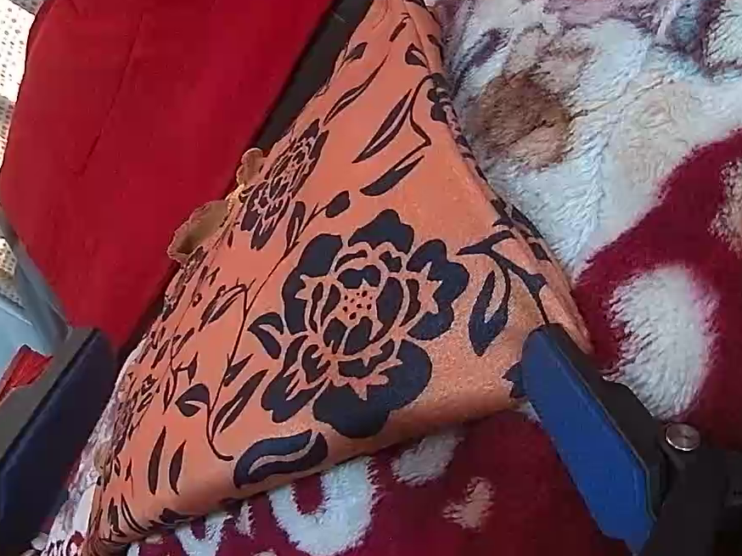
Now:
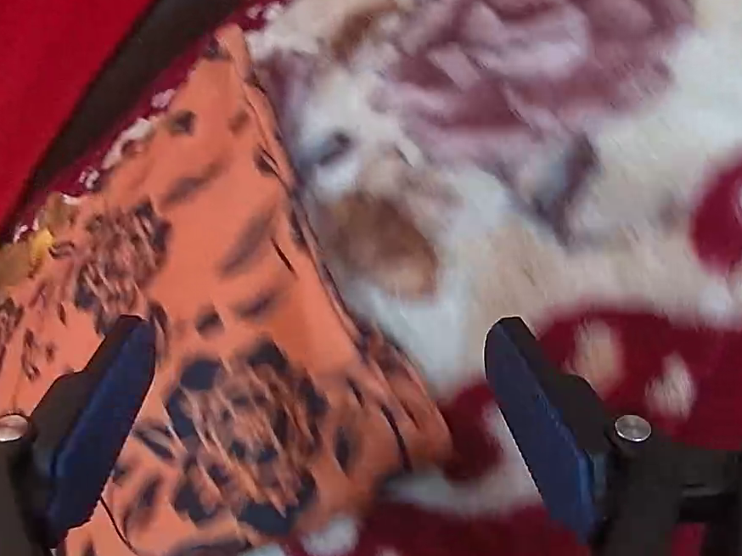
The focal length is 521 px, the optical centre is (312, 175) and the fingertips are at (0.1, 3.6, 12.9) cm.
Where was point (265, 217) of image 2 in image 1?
[407, 100]
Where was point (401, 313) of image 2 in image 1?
[535, 181]
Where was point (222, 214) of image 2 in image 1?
[371, 109]
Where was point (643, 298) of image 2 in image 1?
out of view
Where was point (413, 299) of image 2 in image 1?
[549, 164]
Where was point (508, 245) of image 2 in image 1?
[646, 87]
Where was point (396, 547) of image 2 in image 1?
[488, 471]
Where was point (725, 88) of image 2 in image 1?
out of view
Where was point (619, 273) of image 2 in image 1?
out of view
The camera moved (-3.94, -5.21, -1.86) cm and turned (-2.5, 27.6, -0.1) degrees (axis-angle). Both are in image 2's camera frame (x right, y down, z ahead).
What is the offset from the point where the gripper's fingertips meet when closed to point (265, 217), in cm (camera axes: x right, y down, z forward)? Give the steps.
Same point in image 1: (407, 100)
Lens distortion: small
Corrected for the turn = (407, 100) rotated by (2.5, -27.6, 0.1) degrees = (150, 74)
Shift in y = 74 − 217 = -143 px
Pixels from centre = 74 − 175 = -101 px
Depth = (focal length × move down − pixels from centre × move ahead) ÷ shift = (521 × (-5.21) − (-101) × (-1.86)) ÷ (-143) = (-2714.41 − 187.86) ÷ (-143) = -2902.27 ÷ (-143) = 20.3 cm
Right of the camera = (x − centre x) × depth ÷ focal length = (265 − 312) × 20.3 ÷ 521 = -1.8 cm
Down from the camera = (y − centre y) × depth ÷ focal length = (217 − 175) × 20.3 ÷ 521 = 1.6 cm
From the fingertips = (right, down, depth) − fingertips = (-1.8, 1.6, 20.3) − (0.1, 3.6, 12.9) = (-1.9, -2.0, 7.4) cm
Between the fingers? no
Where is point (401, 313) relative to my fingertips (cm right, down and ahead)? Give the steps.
Same point in image 1: (535, 181)
Lens distortion: small
Corrected for the turn = (535, 181) rotated by (2.5, -27.6, 0.1) degrees = (272, 158)
Shift in y = 158 − 313 = -155 px
Pixels from centre = 158 − 175 = -17 px
Depth = (focal length × move down − pixels from centre × move ahead) ÷ shift = (521 × (-5.21) − (-17) × (-1.86)) ÷ (-155) = (-2714.41 − 31.62) ÷ (-155) = -2746.03 ÷ (-155) = 17.7 cm
Right of the camera ≈ 3.1 cm
Down from the camera ≈ 4.9 cm
From the fingertips = (right, down, depth) − fingertips = (3.1, 4.9, 17.7) − (0.1, 3.6, 12.9) = (3.0, 1.3, 4.8) cm
Between the fingers? no
